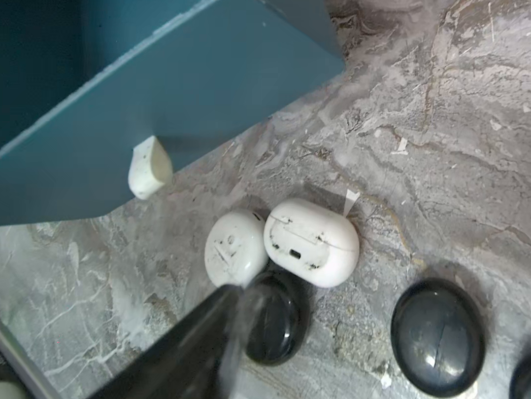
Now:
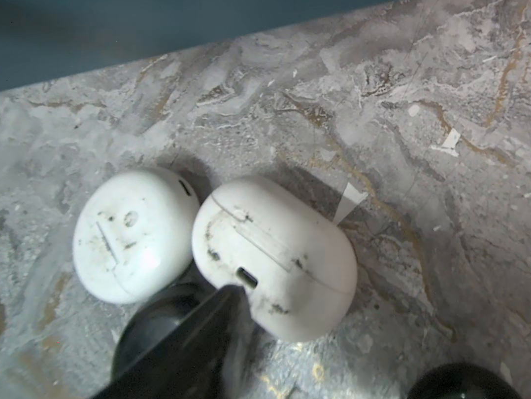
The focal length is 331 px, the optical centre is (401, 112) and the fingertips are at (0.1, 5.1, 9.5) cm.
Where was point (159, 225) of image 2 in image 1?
[246, 239]
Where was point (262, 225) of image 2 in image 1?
[298, 222]
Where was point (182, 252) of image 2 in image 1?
[262, 253]
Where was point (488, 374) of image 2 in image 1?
[443, 281]
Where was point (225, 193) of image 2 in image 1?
[276, 211]
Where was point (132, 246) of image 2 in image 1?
[234, 254]
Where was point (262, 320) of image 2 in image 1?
[306, 275]
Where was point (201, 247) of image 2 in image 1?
[269, 244]
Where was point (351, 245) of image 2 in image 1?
[353, 225]
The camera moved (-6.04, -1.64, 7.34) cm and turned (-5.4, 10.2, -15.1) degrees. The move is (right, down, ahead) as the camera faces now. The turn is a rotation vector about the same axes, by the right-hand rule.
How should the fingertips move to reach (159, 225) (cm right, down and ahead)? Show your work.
In image 1: (246, 239)
Lens distortion: small, but non-square pixels can throw off triangulation
Depth by eye ~ 12.8 cm
Right of the camera ~ -9.3 cm
Down from the camera ~ 4.1 cm
Offset = (right, down, depth) - fingertips = (-9.3, 4.1, 12.8) - (0.1, 5.1, 9.5) = (-9.4, -1.0, 3.3) cm
Would the fingertips close on that exact spot? no
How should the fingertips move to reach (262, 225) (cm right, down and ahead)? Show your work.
In image 1: (298, 222)
Lens distortion: small
Without the rotation = (298, 222) rotated by (5.4, -10.2, 15.1) degrees = (209, 156)
Parallax in y = 156 - 225 = -69 px
Pixels from centre = 156 - 112 = 44 px
Depth = (focal length * move down - pixels from centre * move ahead) / parallax = (331 * (-1.64) - 44 * 7.34) / (-69) = (-542.84 - 322.96) / (-69) = -865.8 / (-69) = 12.5 cm
Right of the camera ~ -5.3 cm
Down from the camera ~ 4.0 cm
Offset = (right, down, depth) - fingertips = (-5.3, 4.0, 12.5) - (0.1, 5.1, 9.5) = (-5.4, -1.1, 3.0) cm
Would the fingertips close on that exact spot? no
